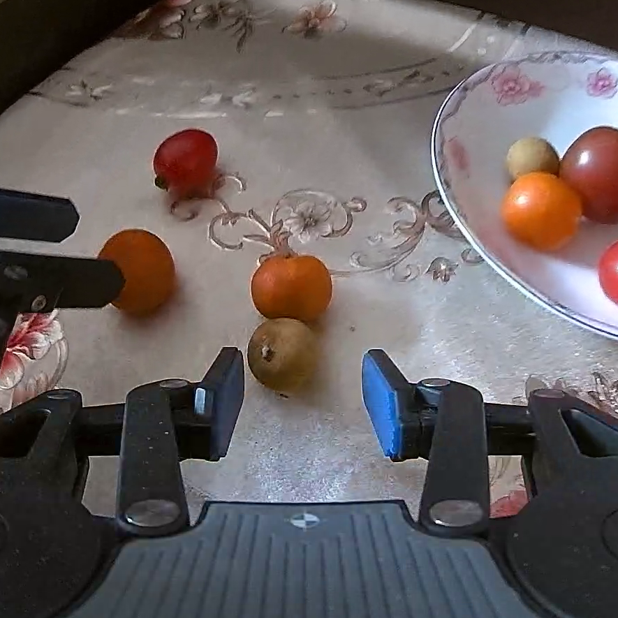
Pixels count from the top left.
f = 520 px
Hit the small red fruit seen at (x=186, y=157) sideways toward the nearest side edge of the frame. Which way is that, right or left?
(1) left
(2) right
(1) left
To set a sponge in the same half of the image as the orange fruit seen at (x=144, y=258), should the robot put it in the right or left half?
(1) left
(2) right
(1) left
